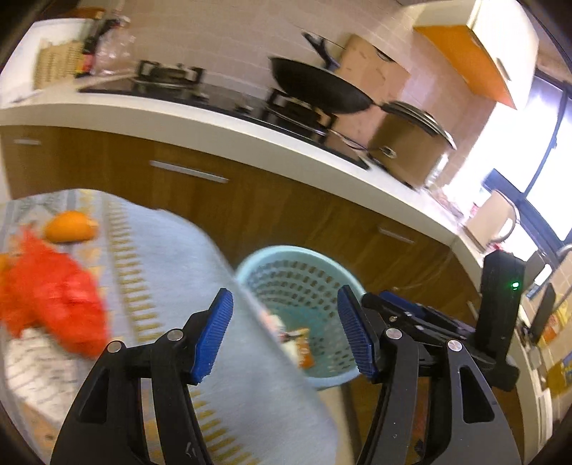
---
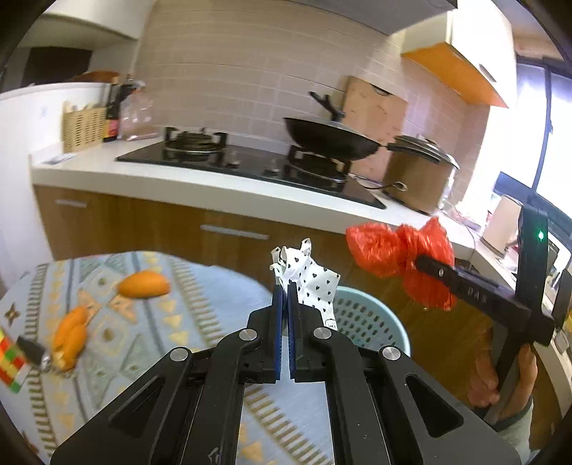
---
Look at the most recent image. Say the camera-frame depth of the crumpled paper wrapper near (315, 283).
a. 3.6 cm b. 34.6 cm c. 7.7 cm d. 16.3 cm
d
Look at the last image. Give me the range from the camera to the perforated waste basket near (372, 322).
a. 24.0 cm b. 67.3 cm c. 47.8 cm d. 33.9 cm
c
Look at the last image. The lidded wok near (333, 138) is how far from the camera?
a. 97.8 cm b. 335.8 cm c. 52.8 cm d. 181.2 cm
c
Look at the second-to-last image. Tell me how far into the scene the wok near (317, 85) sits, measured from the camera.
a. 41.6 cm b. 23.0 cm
a
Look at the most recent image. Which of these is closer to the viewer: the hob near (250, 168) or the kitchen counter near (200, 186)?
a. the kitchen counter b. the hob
a
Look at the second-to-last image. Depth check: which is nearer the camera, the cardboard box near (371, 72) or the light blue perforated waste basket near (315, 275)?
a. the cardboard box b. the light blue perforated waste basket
b
